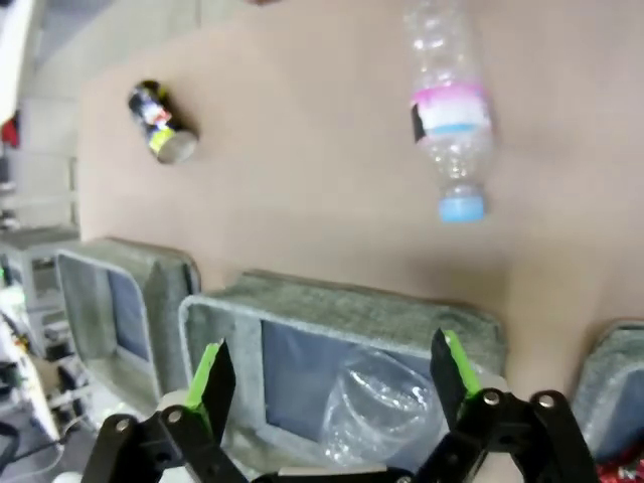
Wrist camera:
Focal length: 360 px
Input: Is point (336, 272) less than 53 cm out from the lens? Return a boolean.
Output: True
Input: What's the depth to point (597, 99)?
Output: That's 20.0 cm.
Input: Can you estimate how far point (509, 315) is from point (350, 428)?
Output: Around 19.8 cm, point to point.
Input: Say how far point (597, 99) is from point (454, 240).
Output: They're about 16.7 cm apart.
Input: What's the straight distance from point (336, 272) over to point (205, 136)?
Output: Straight line: 24.0 cm.
